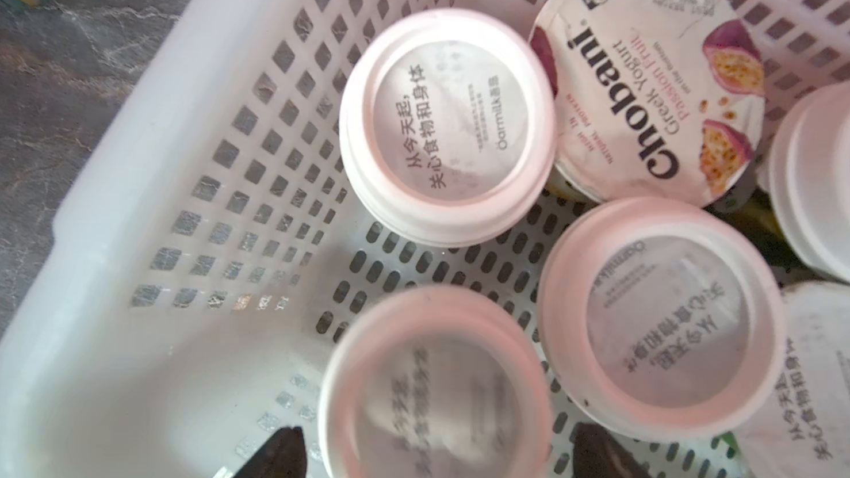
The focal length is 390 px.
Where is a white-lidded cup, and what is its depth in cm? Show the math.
Position in the image: (447, 123)
Edges: (340, 138), (554, 117)
Size in the image = √((554 - 340)² + (138 - 117)²) = 215 px
Physical size ≈ 6.6 cm
Depth = focal length · physical size / size in the image = 390 · 6.6 / 215 = 12.0 cm
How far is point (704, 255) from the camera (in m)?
0.120
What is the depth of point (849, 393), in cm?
13.3
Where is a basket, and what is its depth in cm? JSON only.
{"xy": [220, 259], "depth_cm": 11.7}
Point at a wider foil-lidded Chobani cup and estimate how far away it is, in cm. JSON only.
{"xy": [642, 44], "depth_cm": 15.2}
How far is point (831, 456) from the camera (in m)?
0.131
